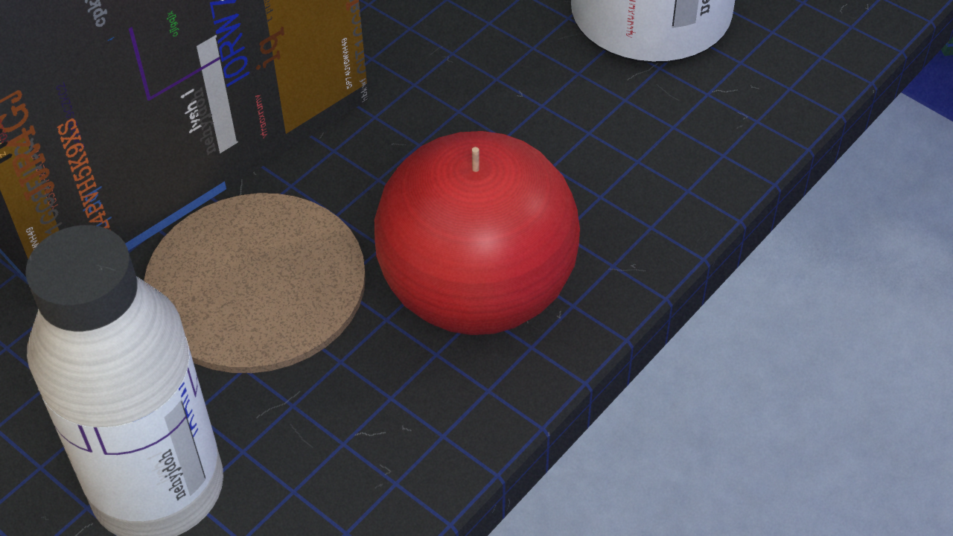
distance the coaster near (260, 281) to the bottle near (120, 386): 14.1 centimetres
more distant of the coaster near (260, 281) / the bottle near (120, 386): the coaster
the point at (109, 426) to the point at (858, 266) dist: 137.7 centimetres
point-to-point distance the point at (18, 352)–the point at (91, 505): 8.6 centimetres
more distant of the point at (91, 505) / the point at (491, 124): the point at (491, 124)
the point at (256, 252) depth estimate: 59.1 centimetres
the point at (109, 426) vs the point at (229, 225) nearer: the point at (109, 426)
